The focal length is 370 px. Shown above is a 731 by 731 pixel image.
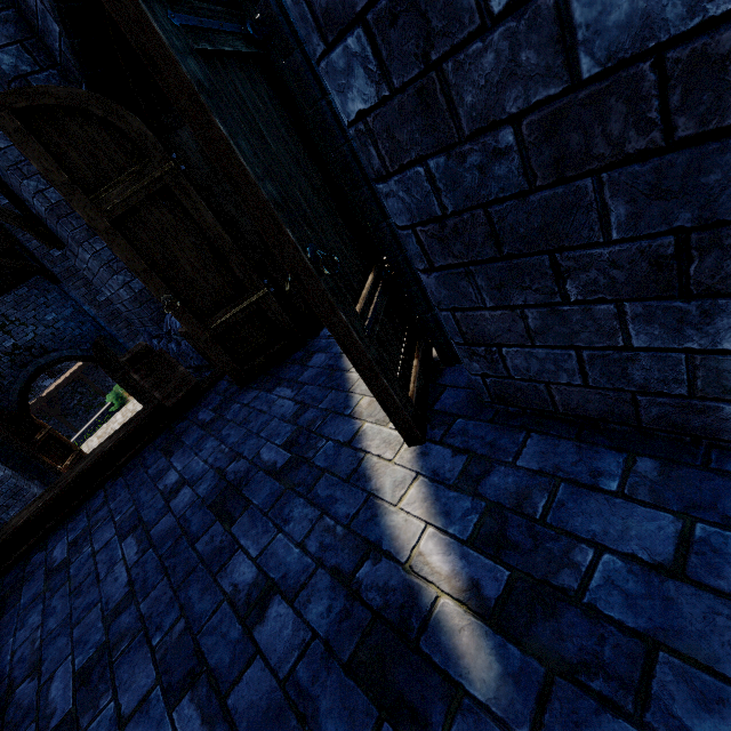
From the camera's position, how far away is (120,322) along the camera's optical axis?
10.9 metres

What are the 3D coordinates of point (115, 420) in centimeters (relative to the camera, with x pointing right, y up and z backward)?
(-1158, -257, -1695)

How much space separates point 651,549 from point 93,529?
3.68m

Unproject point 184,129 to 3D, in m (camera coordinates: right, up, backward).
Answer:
(-1.43, 1.87, -2.89)

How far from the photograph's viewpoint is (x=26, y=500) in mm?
9875

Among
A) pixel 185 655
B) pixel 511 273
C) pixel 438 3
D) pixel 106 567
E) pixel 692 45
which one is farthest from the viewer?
pixel 106 567

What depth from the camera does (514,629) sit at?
1.09 metres

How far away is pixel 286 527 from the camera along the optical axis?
6.22 feet

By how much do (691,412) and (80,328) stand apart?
16.3 meters

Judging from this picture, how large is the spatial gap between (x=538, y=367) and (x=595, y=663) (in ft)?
2.96

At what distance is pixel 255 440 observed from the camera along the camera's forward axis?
274cm

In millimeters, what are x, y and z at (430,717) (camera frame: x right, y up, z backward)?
(183, -1002, -1039)

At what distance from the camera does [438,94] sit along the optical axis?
0.96 m

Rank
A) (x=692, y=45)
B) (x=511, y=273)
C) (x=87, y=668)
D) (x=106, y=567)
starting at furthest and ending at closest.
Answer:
(x=106, y=567) > (x=87, y=668) > (x=511, y=273) > (x=692, y=45)

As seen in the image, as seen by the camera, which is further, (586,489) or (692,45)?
(586,489)

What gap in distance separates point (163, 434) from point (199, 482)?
141cm

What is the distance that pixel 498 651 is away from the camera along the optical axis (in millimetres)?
1074

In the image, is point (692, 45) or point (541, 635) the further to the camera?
point (541, 635)

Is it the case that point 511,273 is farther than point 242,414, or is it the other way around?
point 242,414

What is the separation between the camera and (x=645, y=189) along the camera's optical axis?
832 mm

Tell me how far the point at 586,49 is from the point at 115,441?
4369 millimetres

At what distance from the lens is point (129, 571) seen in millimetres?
2283

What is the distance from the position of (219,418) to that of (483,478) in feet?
8.55
